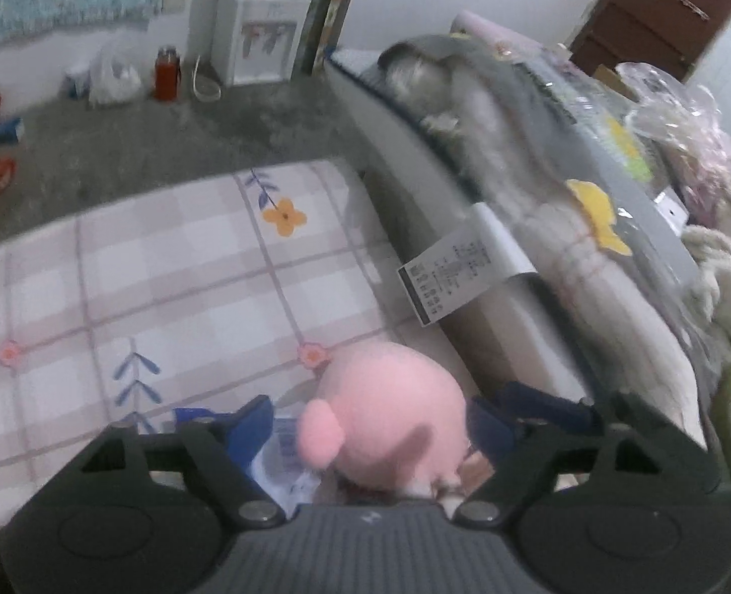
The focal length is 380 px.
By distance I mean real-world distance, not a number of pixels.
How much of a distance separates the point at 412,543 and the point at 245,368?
0.213 meters

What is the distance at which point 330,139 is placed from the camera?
113.0cm

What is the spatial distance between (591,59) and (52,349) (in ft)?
9.328

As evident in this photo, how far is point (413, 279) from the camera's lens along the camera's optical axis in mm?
296

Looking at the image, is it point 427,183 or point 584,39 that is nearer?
point 427,183

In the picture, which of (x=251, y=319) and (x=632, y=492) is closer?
(x=632, y=492)

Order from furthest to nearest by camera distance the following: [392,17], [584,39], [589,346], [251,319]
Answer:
[584,39] → [392,17] → [251,319] → [589,346]

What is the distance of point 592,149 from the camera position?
0.867 ft

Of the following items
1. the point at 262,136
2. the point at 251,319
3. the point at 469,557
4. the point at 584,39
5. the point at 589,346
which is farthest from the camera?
the point at 584,39

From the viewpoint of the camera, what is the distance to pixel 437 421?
0.577 feet

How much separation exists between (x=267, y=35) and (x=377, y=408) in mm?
1354

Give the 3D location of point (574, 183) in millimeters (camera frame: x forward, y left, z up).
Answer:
(231, -146, 82)

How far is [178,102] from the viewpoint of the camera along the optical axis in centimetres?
104.5

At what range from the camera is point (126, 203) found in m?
0.273

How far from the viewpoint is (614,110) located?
36.2 cm

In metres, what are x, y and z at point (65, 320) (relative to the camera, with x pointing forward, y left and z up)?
(0.214, 0.220, -0.014)

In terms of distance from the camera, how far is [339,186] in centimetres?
34.5

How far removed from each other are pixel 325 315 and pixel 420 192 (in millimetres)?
127

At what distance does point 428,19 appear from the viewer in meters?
1.412

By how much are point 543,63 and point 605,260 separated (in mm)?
276

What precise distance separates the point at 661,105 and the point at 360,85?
15.11 inches

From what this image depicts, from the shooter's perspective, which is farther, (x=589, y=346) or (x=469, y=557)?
(x=589, y=346)

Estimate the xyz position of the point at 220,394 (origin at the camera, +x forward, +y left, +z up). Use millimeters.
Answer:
(230, 95, -63)
